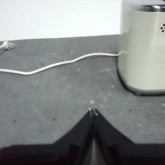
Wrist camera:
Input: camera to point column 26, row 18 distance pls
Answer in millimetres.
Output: 709
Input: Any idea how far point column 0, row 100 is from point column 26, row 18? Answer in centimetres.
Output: 47.3
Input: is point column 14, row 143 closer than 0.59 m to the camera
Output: Yes.
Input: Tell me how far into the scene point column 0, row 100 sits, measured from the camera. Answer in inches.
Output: 14.4
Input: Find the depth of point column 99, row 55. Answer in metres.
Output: 0.543
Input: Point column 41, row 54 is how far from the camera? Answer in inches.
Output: 23.0
